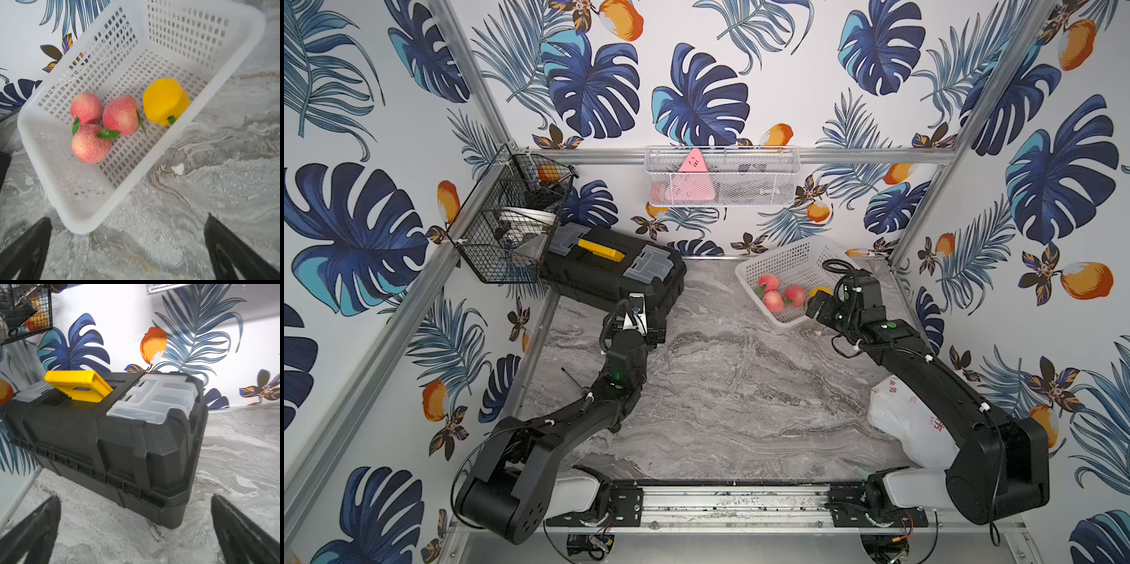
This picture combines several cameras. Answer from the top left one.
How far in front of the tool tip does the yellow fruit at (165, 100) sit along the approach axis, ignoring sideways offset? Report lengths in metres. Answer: Around 0.175 metres to go.
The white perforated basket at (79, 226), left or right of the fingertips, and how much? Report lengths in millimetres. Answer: Something like 61 millimetres left.
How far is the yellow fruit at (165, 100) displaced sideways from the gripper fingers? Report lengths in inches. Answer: Roughly 2.1 inches right.
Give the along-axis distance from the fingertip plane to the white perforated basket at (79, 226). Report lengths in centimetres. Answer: Roughly 6.0 centimetres.
